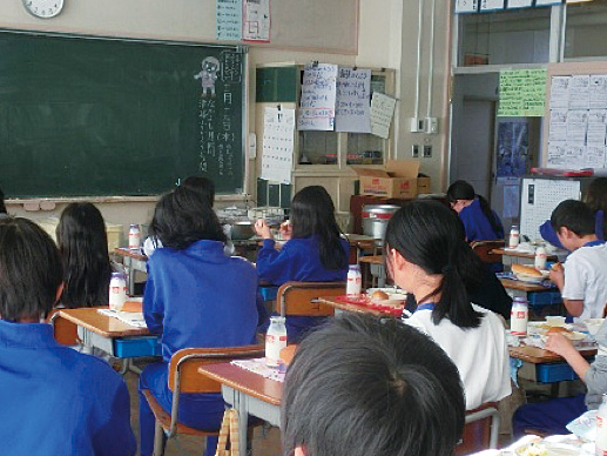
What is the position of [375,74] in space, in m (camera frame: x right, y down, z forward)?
(0.66, -1.41, 8.81)

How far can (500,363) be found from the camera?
9.32 ft

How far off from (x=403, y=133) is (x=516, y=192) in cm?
121

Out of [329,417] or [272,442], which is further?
[272,442]

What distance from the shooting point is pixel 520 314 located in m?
3.96

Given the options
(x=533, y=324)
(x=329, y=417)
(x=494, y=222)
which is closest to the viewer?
(x=329, y=417)

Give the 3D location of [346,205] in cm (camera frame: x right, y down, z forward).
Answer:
(40, -21, 867)

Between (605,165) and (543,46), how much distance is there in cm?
124

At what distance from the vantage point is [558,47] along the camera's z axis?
819cm

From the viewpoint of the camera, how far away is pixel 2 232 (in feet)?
6.51

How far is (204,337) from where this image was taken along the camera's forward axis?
144 inches

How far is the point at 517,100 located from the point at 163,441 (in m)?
5.83

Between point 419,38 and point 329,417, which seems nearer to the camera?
point 329,417

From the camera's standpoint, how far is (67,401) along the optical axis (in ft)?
6.41

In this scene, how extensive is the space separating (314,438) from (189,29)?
24.0 ft

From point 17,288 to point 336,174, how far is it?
6759mm

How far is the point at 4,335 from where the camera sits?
75.7 inches

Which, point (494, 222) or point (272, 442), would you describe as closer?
point (272, 442)

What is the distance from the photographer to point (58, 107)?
24.5 feet

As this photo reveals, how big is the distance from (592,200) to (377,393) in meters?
5.06

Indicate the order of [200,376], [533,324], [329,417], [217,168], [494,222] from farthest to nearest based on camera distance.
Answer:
[217,168], [494,222], [533,324], [200,376], [329,417]

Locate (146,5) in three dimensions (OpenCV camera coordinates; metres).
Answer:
(-1.29, -1.81, 7.82)

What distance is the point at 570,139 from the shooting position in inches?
320
